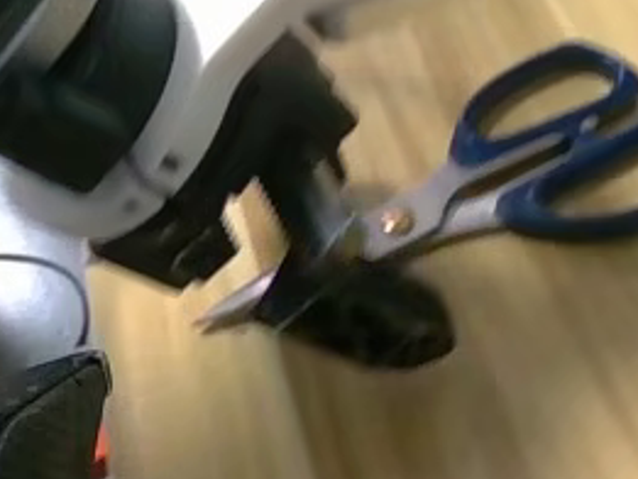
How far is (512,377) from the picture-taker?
0.901 feet

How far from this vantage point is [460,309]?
290 millimetres

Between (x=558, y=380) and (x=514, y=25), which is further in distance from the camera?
(x=514, y=25)

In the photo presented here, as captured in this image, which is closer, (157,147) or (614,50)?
(157,147)

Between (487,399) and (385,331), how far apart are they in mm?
36

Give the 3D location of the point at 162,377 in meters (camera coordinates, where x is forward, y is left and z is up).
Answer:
(0.281, 0.046, -0.041)

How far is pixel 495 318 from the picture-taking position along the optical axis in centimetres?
28.7

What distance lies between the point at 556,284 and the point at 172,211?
13.3cm

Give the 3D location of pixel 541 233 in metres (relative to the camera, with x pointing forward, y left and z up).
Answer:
(0.301, -0.069, 0.001)

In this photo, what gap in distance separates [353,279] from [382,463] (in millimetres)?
51

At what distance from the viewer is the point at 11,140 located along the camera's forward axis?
0.605 feet

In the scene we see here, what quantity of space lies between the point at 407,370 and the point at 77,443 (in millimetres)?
192

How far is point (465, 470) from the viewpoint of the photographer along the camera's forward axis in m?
0.257

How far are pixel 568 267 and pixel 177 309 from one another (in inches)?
4.77

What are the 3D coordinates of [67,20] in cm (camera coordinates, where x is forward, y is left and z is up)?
(18.0, 4.6, 4.0)

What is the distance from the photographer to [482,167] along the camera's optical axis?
319 millimetres

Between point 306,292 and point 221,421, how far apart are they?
0.051 metres

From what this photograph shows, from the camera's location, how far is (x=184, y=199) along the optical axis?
8.42 inches

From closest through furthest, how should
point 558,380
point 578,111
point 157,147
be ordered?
point 157,147, point 558,380, point 578,111

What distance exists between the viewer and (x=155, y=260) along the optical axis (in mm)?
226

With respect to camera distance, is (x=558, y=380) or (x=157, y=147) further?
(x=558, y=380)

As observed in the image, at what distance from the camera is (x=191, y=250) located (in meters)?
0.226

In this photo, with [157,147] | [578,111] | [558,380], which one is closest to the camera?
[157,147]
